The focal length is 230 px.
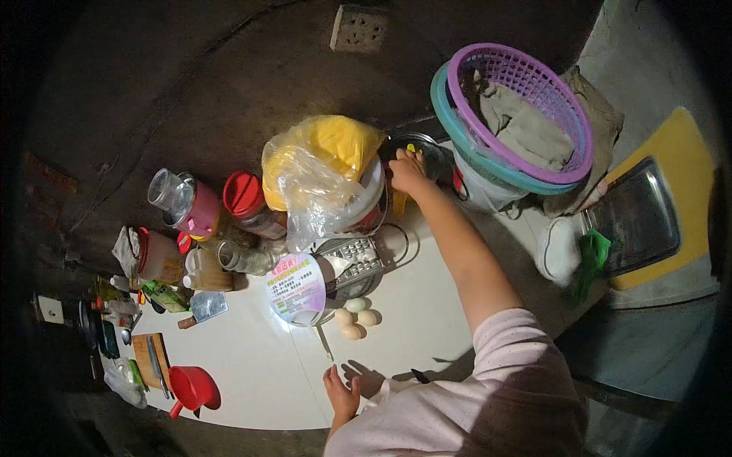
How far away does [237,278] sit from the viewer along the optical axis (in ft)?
2.089

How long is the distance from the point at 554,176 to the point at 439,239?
220 millimetres

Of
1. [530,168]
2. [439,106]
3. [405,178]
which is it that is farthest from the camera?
[405,178]

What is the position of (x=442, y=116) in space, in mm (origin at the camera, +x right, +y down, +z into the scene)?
(119, -176, 344)

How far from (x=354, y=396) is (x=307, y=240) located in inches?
14.51

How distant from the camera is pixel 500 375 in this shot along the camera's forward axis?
0.167 m

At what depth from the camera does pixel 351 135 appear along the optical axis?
434 millimetres

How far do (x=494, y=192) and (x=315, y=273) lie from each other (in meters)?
0.458

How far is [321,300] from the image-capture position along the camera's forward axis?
0.540 m

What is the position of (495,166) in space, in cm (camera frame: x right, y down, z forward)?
(18.4, -8.5, 30.4)

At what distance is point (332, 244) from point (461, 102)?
45.1 centimetres

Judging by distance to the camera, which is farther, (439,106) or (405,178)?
(405,178)

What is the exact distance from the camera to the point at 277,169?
385 millimetres

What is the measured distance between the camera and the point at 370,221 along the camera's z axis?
2.013ft

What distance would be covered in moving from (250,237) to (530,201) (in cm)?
85.6

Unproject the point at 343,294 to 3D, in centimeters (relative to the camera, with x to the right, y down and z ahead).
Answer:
(-6.8, 18.1, 57.2)

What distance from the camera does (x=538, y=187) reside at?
29.3 centimetres

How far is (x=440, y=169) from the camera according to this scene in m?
0.577

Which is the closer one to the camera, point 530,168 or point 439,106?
point 530,168

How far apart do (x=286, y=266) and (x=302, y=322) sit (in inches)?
6.25

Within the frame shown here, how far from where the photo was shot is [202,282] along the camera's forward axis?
567 millimetres

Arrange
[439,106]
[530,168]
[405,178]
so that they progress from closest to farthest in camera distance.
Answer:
[530,168], [439,106], [405,178]
